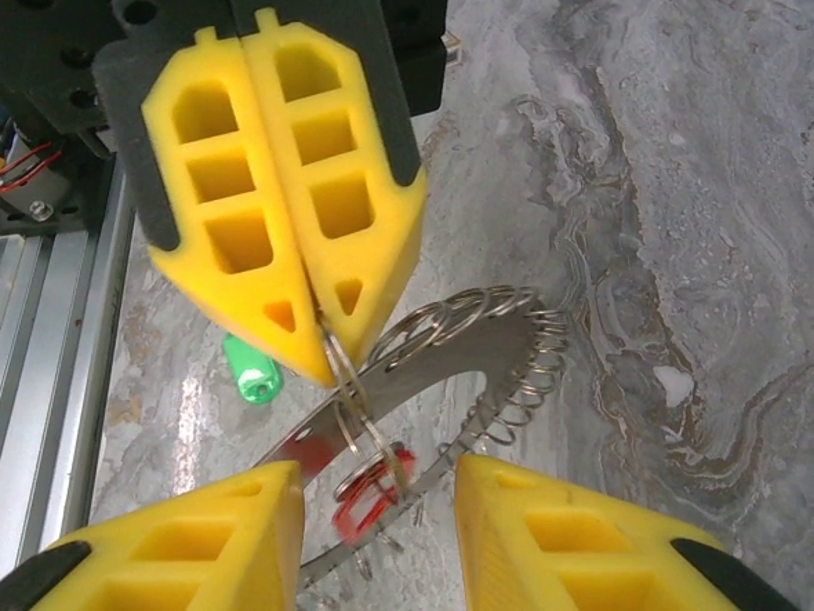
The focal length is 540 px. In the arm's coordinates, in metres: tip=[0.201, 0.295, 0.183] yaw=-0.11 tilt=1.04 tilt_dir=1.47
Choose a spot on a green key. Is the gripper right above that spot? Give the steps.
Green key: at (251, 373)
Going straight down, the gripper lands at: (388, 580)
Error right in the image ~ -0.068 m
Error up in the image ~ 0.095 m
Image right, in the arm's axes = (cos(yaw), sin(yaw)) = (cos(-0.11), sin(-0.11)) = (0.994, -0.110)
Image up, in the arm's axes = (-sin(yaw), cos(yaw)) = (0.110, 0.994)
Move = error right * image right + error up * image up = -0.068 * (0.994, -0.110) + 0.095 * (0.110, 0.994) = (-0.057, 0.102) m
Target = tip + move = (0.201, 0.295) + (-0.057, 0.102) = (0.144, 0.397) m
Length of the move = sqrt((-0.057)**2 + 0.102**2) = 0.117 m
Lined up (within 0.02 m)? 0.117 >= 0.02, so no
